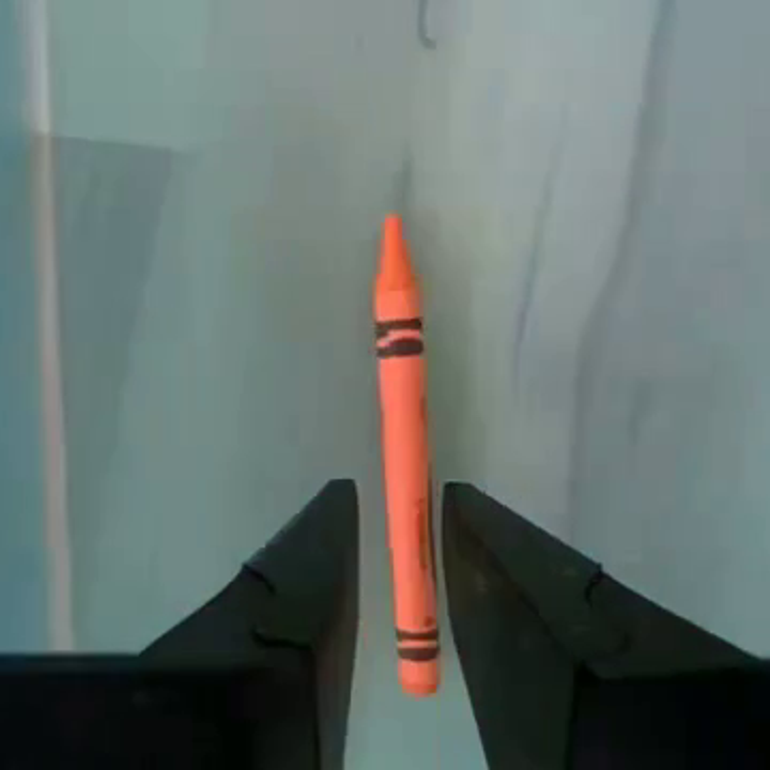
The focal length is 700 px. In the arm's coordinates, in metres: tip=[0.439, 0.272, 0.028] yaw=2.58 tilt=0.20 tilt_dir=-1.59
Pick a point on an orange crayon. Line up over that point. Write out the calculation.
Orange crayon: at (398, 437)
Spot straight below the gripper: (405, 478)
Gap right in the picture ≈ -0.001 m
Gap up in the picture ≈ 0.008 m
Picture right, in the arm's axes = (cos(yaw), sin(yaw)) = (cos(2.58), sin(2.58)) = (-0.846, 0.533)
Picture up, in the arm's axes = (-sin(yaw), cos(yaw)) = (-0.533, -0.846)
Move = gap right × picture right + gap up × picture up = -0.001 × (-0.846, 0.533) + 0.008 × (-0.533, -0.846) = (-0.003, -0.007) m
New position = tip + move = (0.439, 0.272) + (-0.003, -0.007) = (0.436, 0.265) m
Length of the move = √((-0.003)² + (-0.007)²) = 0.008 m
Already lined up (within 0.02 m)? 0.008 < 0.02, so yes
